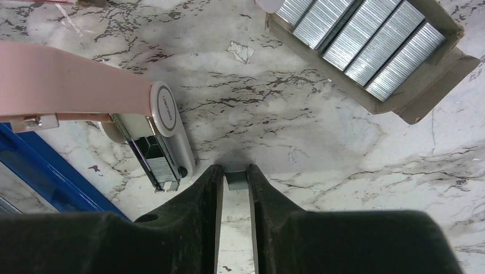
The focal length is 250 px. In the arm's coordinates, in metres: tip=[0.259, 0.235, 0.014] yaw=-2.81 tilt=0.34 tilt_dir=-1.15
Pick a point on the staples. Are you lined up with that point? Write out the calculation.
Staples: at (235, 179)
Where the gripper would land: (235, 169)
Offset right in the image: about 0.000 m
Offset up in the image: about -0.007 m
Image right, in the arm's axes = (cos(yaw), sin(yaw)) = (cos(-2.81), sin(-2.81)) = (-0.946, -0.326)
Image up, in the arm's axes = (-sin(yaw), cos(yaw)) = (0.326, -0.946)
Move = offset right * image right + offset up * image up = 0.000 * (-0.946, -0.326) + (-0.007) * (0.326, -0.946) = (-0.002, 0.007) m
Goal = tip + move = (0.259, 0.235) + (-0.002, 0.007) = (0.257, 0.242) m
Length of the move = sqrt((-0.002)^2 + 0.007^2) = 0.007 m
Lined up (within 0.02 m)? 0.007 < 0.02, so yes
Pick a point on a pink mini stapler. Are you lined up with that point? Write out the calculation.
Pink mini stapler: at (74, 80)
Where the gripper would land: (235, 169)
Offset right in the image: about -0.036 m
Offset up in the image: about 0.073 m
Image right, in the arm's axes = (cos(yaw), sin(yaw)) = (cos(-2.81), sin(-2.81)) = (-0.946, -0.326)
Image up, in the arm's axes = (-sin(yaw), cos(yaw)) = (0.326, -0.946)
Move = offset right * image right + offset up * image up = -0.036 * (-0.946, -0.326) + 0.073 * (0.326, -0.946) = (0.058, -0.057) m
Goal = tip + move = (0.259, 0.235) + (0.058, -0.057) = (0.317, 0.178) m
Length of the move = sqrt(0.058^2 + (-0.057)^2) = 0.081 m
Lined up (within 0.02 m)? 0.081 >= 0.02, so no
